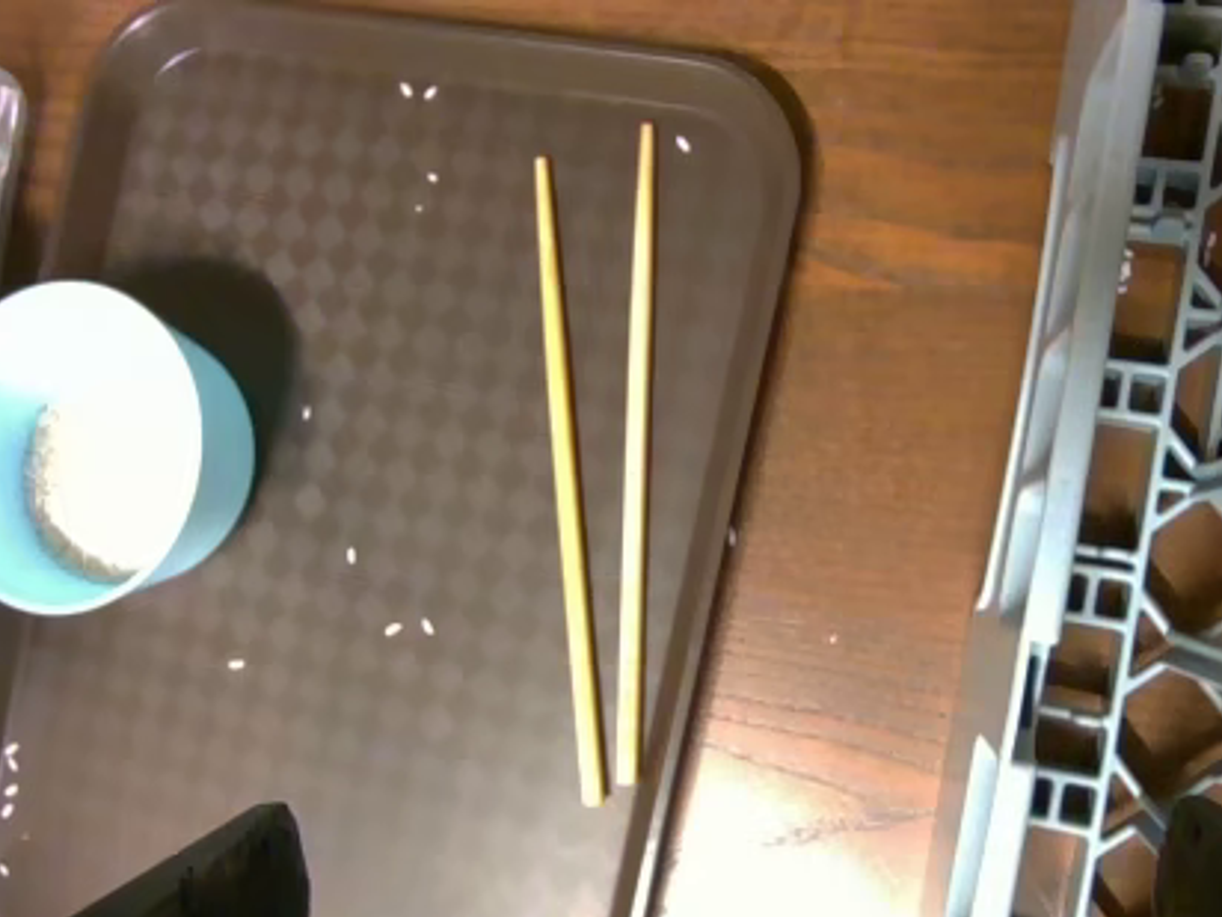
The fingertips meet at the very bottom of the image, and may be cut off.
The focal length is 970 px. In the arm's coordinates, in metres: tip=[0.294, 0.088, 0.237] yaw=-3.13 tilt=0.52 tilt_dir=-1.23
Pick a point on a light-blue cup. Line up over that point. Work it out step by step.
Light-blue cup: at (66, 342)
Spot straight below the gripper: (870, 672)
Gap right in the picture ~ -0.306 m
Gap up in the picture ~ 0.124 m
Picture right, in the arm's axes = (cos(yaw), sin(yaw)) = (cos(-3.13), sin(-3.13)) = (-1.000, -0.012)
Picture up, in the arm's axes = (-sin(yaw), cos(yaw)) = (0.012, -1.000)
Move = gap right * picture right + gap up * picture up = -0.306 * (-1.000, -0.012) + 0.124 * (0.012, -1.000) = (0.307, -0.120) m
Target = tip + move = (0.294, 0.088) + (0.307, -0.120) = (0.601, -0.032) m
Distance to move = sqrt(0.307**2 + (-0.120)**2) = 0.330 m
Already lined up (within 0.02 m)? 0.330 >= 0.02, so no
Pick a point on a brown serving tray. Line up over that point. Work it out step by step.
Brown serving tray: at (309, 143)
Spot straight below the gripper: (870, 672)
Gap right in the picture ~ -0.219 m
Gap up in the picture ~ 0.206 m
Picture right, in the arm's axes = (cos(yaw), sin(yaw)) = (cos(-3.13), sin(-3.13)) = (-1.000, -0.012)
Picture up, in the arm's axes = (-sin(yaw), cos(yaw)) = (0.012, -1.000)
Move = gap right * picture right + gap up * picture up = -0.219 * (-1.000, -0.012) + 0.206 * (0.012, -1.000) = (0.221, -0.203) m
Target = tip + move = (0.294, 0.088) + (0.221, -0.203) = (0.515, -0.115) m
Distance to move = sqrt(0.221**2 + (-0.203)**2) = 0.300 m
Already lined up (within 0.02 m)? 0.300 >= 0.02, so no
